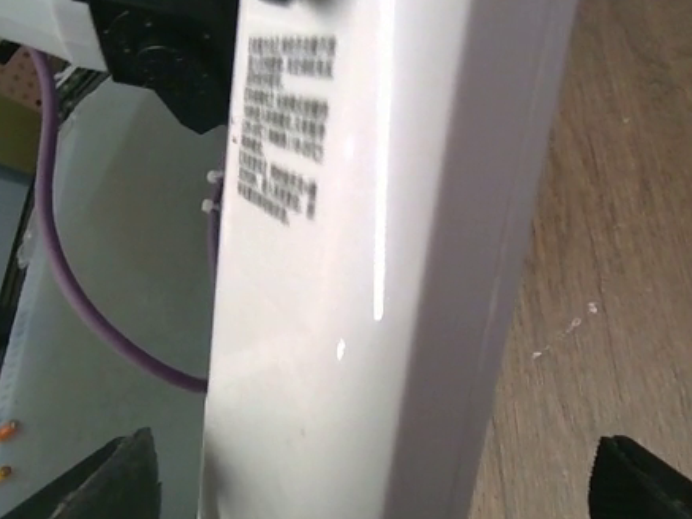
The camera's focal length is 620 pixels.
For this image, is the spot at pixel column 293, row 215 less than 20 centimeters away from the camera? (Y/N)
Y.
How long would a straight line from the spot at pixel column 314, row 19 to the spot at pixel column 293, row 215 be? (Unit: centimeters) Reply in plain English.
The distance of the spot at pixel column 314, row 19 from the spot at pixel column 293, row 215 is about 2.1 centimeters.
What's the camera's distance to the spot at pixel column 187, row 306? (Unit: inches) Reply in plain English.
The z-distance from the camera to the spot at pixel column 187, row 306 is 17.2 inches.
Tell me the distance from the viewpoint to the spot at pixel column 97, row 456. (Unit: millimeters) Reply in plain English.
The estimated depth of the spot at pixel column 97, row 456 from the camera is 82 millimeters.
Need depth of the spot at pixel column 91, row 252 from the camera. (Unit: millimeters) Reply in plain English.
The range from the camera to the spot at pixel column 91, row 252 is 595 millimeters.
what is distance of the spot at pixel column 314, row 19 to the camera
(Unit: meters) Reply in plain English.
From where the picture was taken, the spot at pixel column 314, row 19 is about 0.064 meters away.
